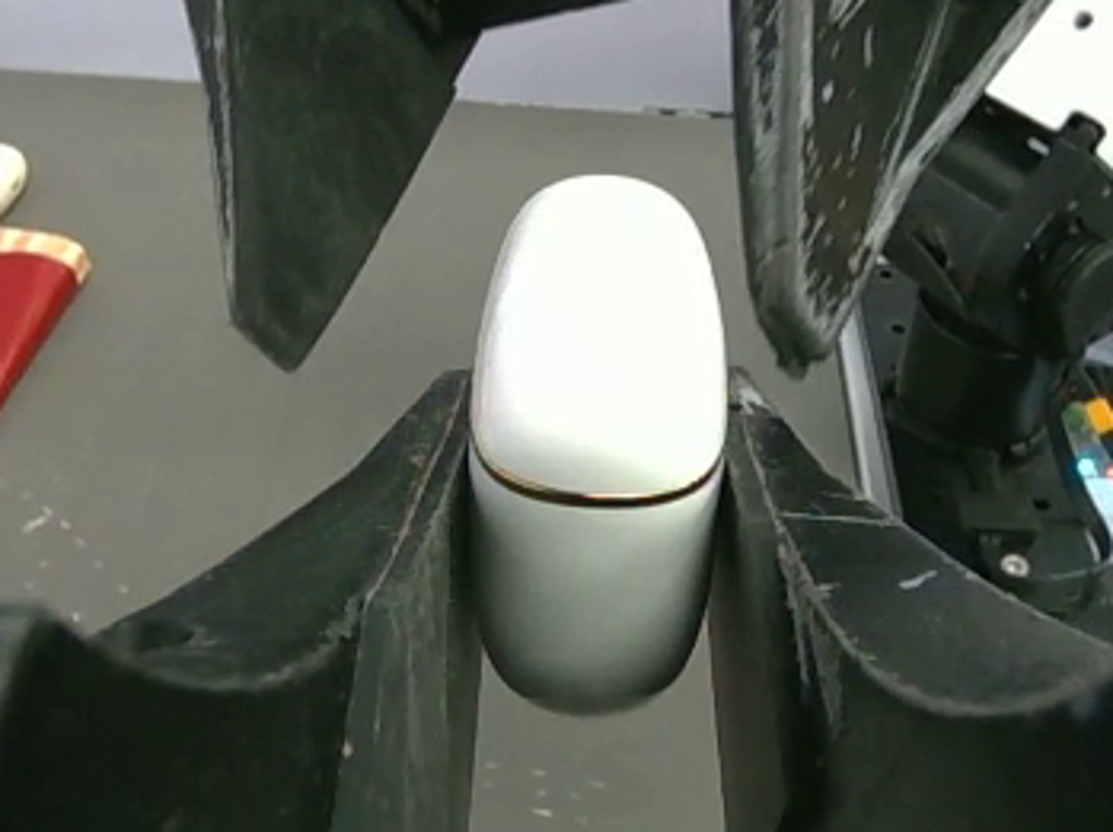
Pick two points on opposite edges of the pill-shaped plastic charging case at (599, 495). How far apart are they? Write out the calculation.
Actual size: about 4.9 cm
Edge pixels: (599, 176), (599, 712)
Apparent size = 712 - 176 = 536 px
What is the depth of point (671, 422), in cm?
10.1
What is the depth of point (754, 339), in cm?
56.1
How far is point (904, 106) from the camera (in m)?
0.151
